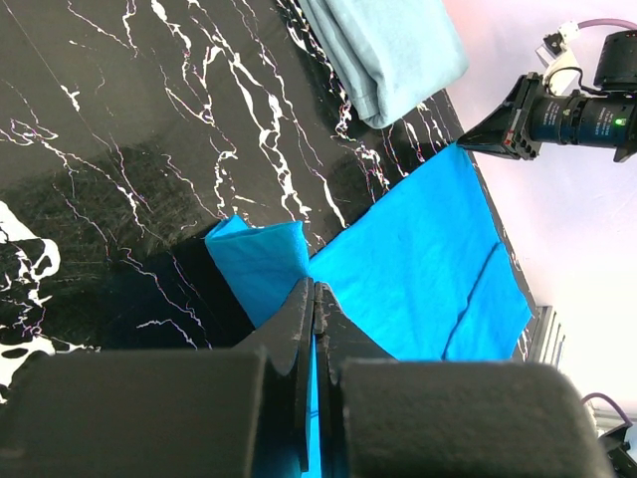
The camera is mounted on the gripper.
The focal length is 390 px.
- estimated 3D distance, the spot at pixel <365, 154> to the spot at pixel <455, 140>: 9.1 in
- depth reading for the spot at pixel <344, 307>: 13.9 in
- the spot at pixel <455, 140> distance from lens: 23.0 in
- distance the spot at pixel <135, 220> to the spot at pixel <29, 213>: 2.2 in
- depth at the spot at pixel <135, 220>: 9.6 in
